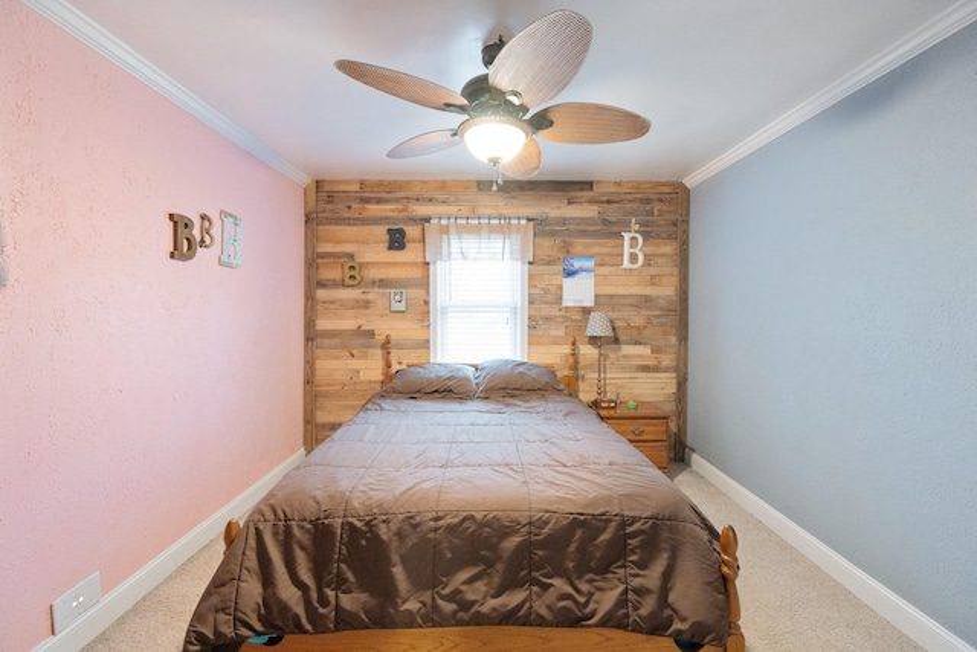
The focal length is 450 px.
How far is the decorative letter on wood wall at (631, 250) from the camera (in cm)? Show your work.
Edges: (633, 231), (633, 269)
Actual size: about 31.9 cm
Apparent size = 269 - 231 = 38 px
Distance = focal length * actual size / apparent size = 450 * 31.9 / 38 = 377.8 cm
